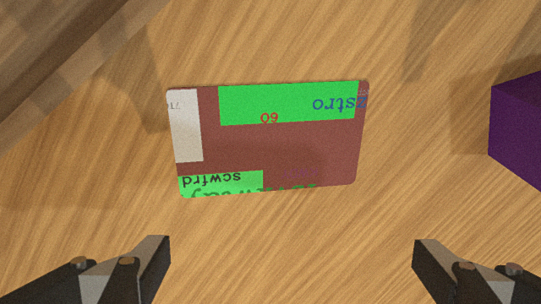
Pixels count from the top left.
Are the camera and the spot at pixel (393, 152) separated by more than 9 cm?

yes

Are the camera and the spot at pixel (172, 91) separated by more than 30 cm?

no

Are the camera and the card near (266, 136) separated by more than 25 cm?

no

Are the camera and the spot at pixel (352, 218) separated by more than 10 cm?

yes

